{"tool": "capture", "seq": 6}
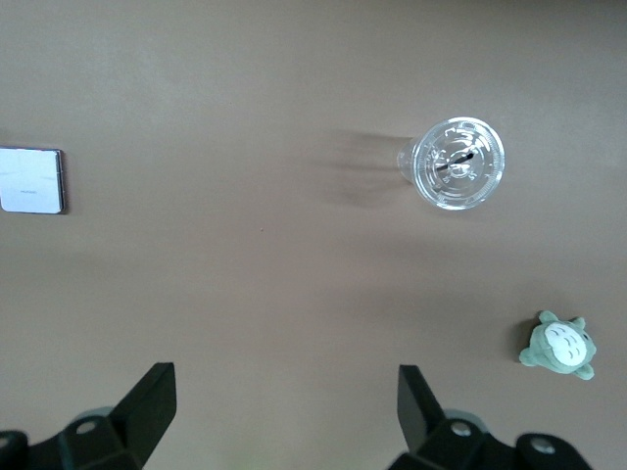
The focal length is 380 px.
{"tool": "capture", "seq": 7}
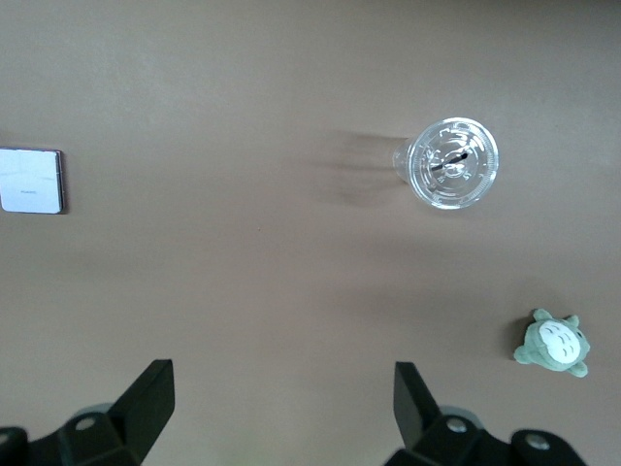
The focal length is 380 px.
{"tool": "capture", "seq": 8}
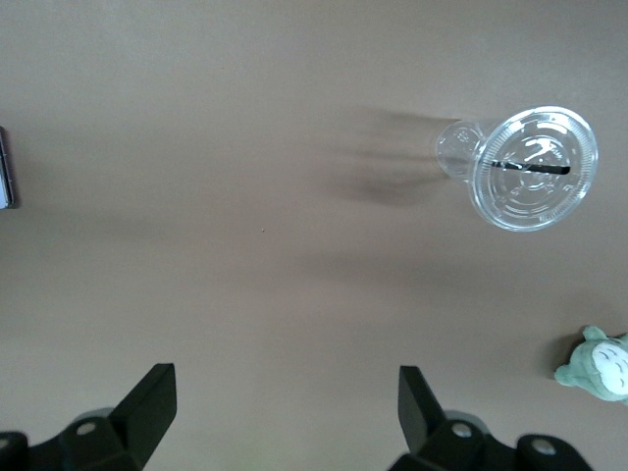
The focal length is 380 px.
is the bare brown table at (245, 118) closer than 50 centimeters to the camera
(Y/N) Y
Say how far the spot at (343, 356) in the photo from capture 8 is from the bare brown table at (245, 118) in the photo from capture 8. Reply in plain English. Around 33.0 centimeters.
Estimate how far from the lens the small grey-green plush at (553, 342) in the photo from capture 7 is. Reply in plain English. About 55.1 centimeters.
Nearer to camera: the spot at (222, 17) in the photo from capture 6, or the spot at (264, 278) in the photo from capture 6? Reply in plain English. The spot at (222, 17) in the photo from capture 6 is closest.
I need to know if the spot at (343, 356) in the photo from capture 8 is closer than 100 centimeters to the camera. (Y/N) Y
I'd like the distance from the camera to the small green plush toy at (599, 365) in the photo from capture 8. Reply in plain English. Somewhere near 47.7 centimeters.
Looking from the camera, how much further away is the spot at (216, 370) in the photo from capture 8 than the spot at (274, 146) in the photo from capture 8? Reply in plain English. Close to 9.8 centimeters.
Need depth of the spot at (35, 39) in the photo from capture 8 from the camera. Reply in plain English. Depth: 36.6 centimeters.
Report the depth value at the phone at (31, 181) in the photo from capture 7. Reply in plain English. Roughly 50.0 centimeters from the viewpoint.
